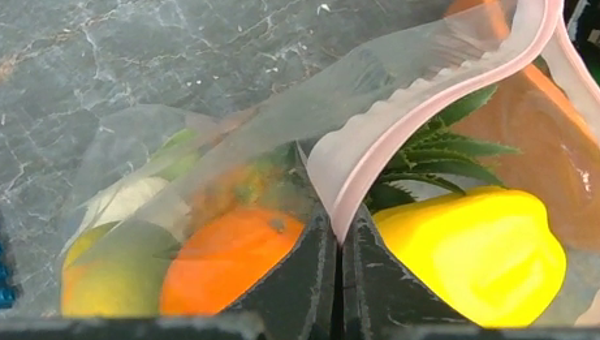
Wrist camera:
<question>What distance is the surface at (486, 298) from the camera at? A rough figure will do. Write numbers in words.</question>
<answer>Twenty centimetres</answer>
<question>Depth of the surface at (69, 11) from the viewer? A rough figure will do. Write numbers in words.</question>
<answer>Forty-three centimetres</answer>
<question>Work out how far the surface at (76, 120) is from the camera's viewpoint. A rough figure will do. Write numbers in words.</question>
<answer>Forty-one centimetres</answer>
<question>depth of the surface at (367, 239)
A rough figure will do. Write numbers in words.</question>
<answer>Eleven centimetres</answer>
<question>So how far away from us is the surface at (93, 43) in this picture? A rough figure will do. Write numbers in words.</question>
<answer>Forty-three centimetres</answer>
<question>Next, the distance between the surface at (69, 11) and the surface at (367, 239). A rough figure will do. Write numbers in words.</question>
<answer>Thirty-nine centimetres</answer>
